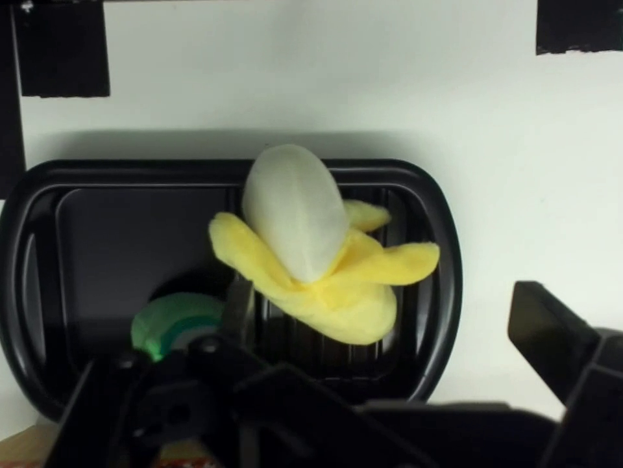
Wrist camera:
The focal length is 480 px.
Ranking the white tabletop at (520, 194) and the black oblong tray at (143, 175) by depth, the farther comes out as the white tabletop.
The estimated distance from the white tabletop at (520, 194) to the black oblong tray at (143, 175) is 21 centimeters.
The yellow-and-white banana plush toy at (317, 259) lies at roughly 21 centimeters from the camera.
For the point at (350, 297) versus the point at (533, 255), closer to the camera is the point at (350, 297).
